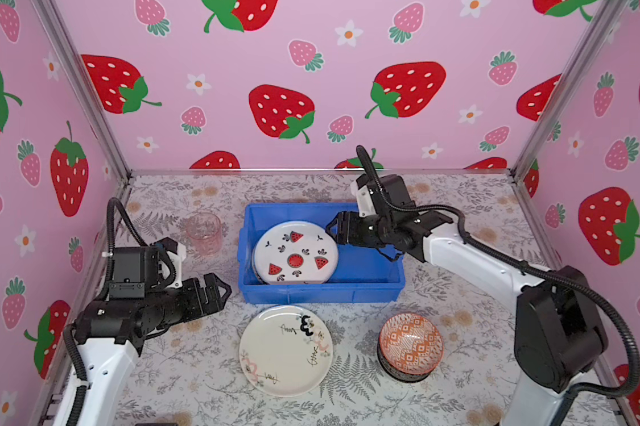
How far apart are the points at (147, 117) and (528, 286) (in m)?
0.988
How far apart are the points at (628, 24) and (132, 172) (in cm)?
130.0
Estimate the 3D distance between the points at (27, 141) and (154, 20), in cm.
37.6
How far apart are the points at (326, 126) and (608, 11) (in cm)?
67.4
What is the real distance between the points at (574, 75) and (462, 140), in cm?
30.1
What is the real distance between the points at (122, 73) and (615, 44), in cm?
113.8
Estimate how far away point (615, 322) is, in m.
0.422
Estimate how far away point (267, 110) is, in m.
1.116
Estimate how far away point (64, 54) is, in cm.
94.3
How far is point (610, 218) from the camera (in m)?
0.903
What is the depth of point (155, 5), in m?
0.905
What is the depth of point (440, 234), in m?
0.641
